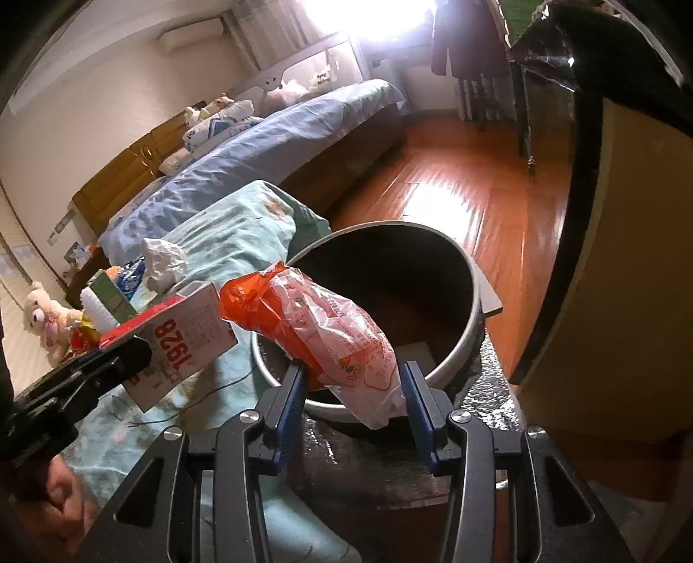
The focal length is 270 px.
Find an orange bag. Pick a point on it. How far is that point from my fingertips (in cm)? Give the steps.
Where the fingertips would meet: at (354, 371), depth ≈ 12.9 cm
Orange bag: at (321, 329), depth ≈ 11.1 cm
Ahead = object depth - fingertip depth = 11.1 - 12.9 = -1.8 cm
Right of the fingertips ≈ -1.4 cm
Down from the fingertips ≈ -2.3 cm
Total distance = √(ahead² + right² + down²) = √((-1.8)² + (-1.4)² + (-2.3)²) = 3.2 cm
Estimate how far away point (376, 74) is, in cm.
136.7
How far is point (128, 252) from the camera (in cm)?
52.3
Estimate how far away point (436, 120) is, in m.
1.897
